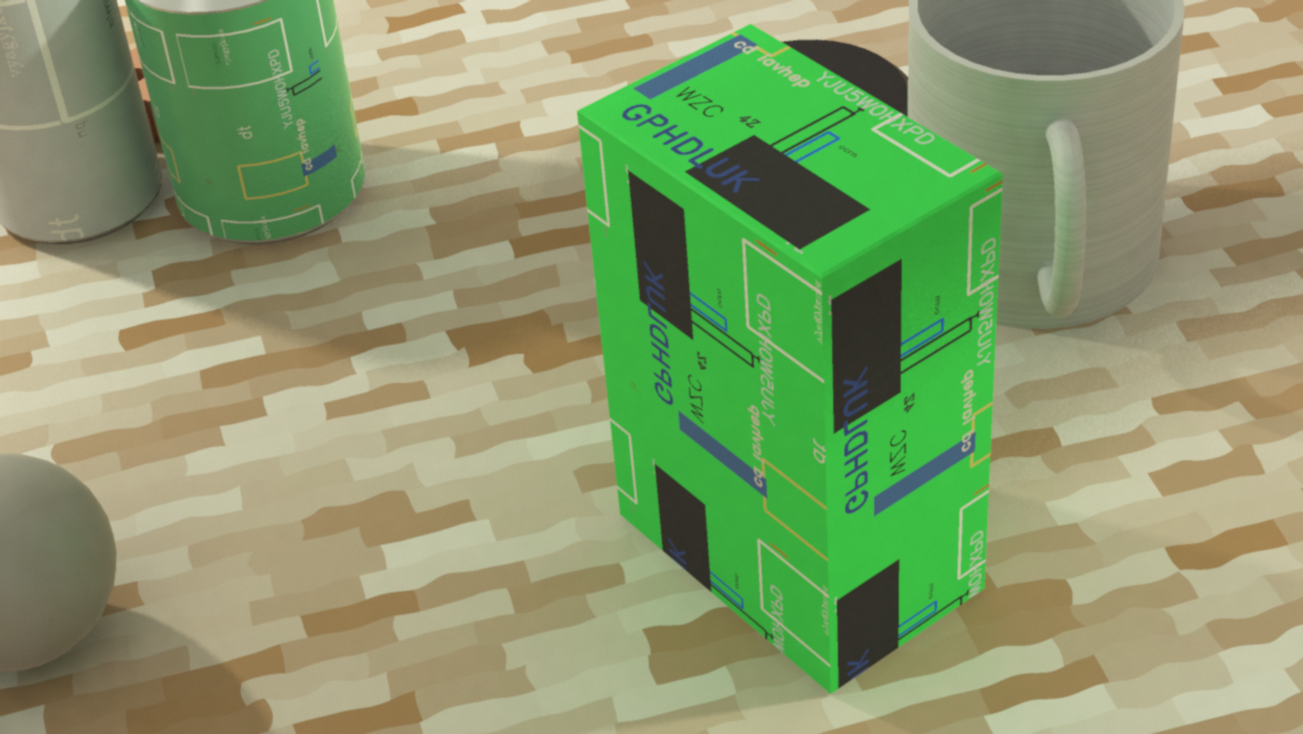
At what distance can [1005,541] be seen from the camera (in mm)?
707

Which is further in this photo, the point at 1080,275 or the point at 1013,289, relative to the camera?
the point at 1013,289

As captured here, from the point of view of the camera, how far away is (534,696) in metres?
0.67

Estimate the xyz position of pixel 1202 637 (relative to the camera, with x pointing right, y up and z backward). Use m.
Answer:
(0.166, -0.081, -0.672)

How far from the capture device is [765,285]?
0.58 m

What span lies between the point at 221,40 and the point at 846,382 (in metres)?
0.31

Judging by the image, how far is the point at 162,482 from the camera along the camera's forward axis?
754 mm

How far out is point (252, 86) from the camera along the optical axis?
0.80m

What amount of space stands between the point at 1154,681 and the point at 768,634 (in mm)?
116

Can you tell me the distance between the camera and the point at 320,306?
0.82 metres

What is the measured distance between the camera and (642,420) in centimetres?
68.1

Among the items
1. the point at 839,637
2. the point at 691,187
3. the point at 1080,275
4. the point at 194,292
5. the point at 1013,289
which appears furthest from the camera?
the point at 194,292

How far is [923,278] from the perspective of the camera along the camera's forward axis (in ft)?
1.93

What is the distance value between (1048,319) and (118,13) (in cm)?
36.0

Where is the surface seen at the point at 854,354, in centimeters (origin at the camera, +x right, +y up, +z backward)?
(5.3, 0.3, -58.5)

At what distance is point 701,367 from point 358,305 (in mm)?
223

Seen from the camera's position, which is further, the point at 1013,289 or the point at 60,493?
the point at 1013,289
